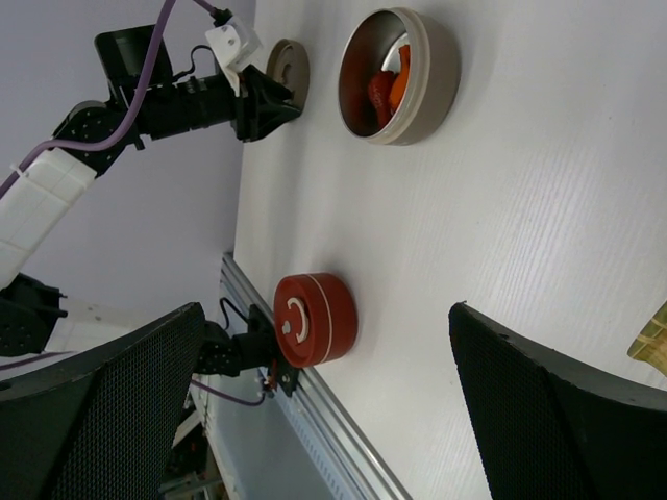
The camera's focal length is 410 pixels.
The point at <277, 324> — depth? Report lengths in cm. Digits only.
55

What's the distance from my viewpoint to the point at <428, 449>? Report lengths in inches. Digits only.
16

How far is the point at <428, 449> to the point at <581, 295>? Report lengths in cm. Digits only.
23

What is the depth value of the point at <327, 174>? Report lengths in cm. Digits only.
54

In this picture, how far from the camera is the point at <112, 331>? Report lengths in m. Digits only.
0.54

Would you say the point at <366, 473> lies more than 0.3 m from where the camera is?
Yes

